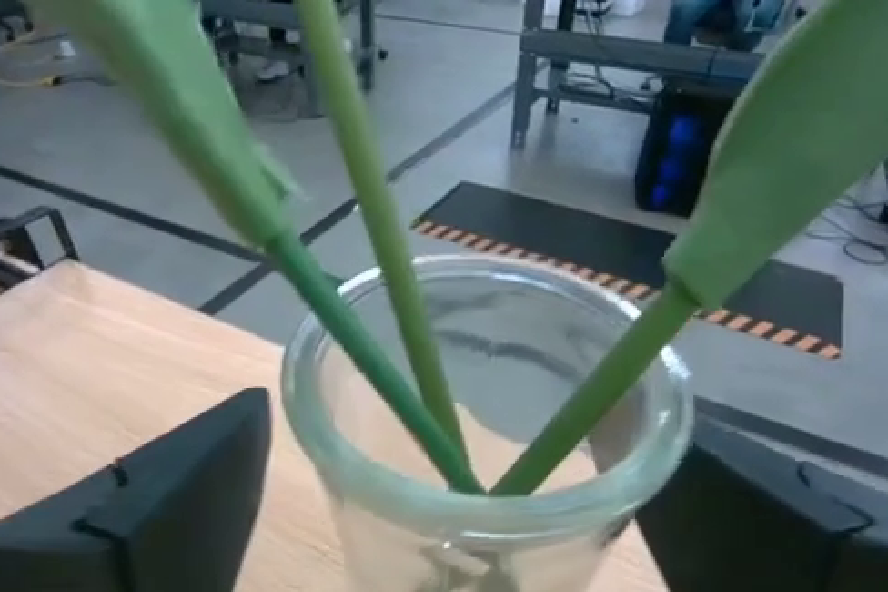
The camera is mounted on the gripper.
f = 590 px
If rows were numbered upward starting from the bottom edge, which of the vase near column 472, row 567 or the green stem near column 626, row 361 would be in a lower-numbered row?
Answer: the vase
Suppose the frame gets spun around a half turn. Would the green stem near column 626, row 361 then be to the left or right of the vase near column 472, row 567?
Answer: left
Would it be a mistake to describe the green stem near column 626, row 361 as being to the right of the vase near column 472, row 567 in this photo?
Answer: no
